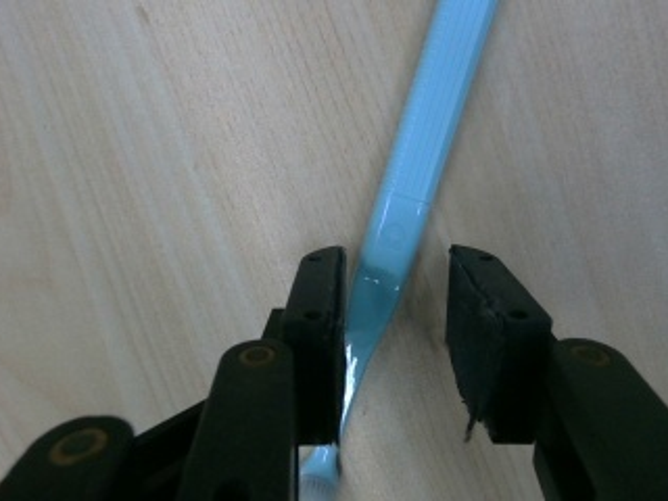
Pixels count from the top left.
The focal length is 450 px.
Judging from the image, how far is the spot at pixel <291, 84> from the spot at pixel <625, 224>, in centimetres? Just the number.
8.7
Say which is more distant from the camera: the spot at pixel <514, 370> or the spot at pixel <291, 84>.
spot at pixel <291, 84>
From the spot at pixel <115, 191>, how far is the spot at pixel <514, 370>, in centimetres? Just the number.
10.5
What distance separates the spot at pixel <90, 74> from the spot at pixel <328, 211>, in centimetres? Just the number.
7.0
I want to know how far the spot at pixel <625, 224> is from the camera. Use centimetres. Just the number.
10.3
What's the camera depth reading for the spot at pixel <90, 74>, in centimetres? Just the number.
11.8
